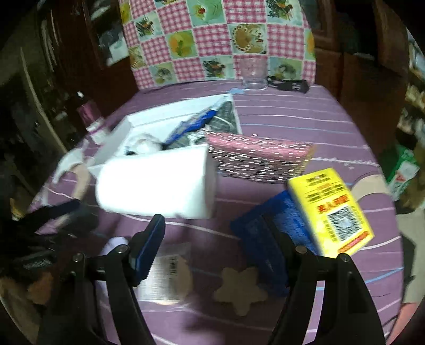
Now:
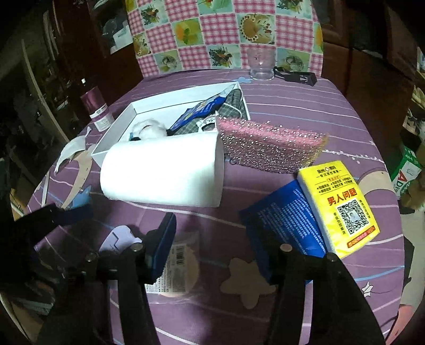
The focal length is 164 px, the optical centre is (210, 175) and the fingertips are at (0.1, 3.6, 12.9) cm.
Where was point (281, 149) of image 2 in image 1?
[269, 161]
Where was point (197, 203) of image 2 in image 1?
[188, 215]
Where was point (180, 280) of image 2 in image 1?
[174, 289]
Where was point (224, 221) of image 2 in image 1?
[215, 232]
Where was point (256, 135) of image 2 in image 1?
[244, 149]
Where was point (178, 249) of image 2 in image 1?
[171, 259]
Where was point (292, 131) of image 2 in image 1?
[278, 143]
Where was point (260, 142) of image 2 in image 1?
[248, 155]
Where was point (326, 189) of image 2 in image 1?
[316, 197]
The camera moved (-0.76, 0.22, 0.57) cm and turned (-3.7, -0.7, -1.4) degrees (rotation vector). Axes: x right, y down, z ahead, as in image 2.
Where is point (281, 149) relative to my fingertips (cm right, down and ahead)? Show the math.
Same point in image 1: (269, 161)
Lens distortion: small
Corrected for the turn = (269, 161) rotated by (3.7, 0.7, 1.4) degrees = (272, 152)
Shift in x = 272 - 281 = -9 px, too small to triangulate
Depth ≈ 13.1 cm
Right of the camera ≈ 6.2 cm
Down from the camera ≈ -2.2 cm
From the fingertips = (right, down, depth) - fingertips = (6.2, -2.2, 13.1) - (0.1, 3.6, 12.9) = (6.1, -5.8, 0.2) cm
Would the fingertips close on that exact spot? no
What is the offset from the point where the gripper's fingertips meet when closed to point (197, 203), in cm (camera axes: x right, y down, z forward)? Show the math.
Same point in image 1: (188, 215)
Lens distortion: small
Corrected for the turn = (188, 215) rotated by (3.7, 0.7, 1.4) degrees = (189, 203)
Shift in x = 189 - 197 = -8 px, too small to triangulate
Depth ≈ 14.9 cm
Right of the camera = (x - centre x) * depth / focal length = (197 - 210) * 14.9 / 164 = -1.2 cm
Down from the camera = (y - centre y) * depth / focal length = (203 - 175) * 14.9 / 164 = 2.5 cm
From the fingertips = (right, down, depth) - fingertips = (-1.2, 2.5, 14.9) - (0.1, 3.6, 12.9) = (-1.3, -1.1, 2.0) cm
Would the fingertips close on that exact spot? no
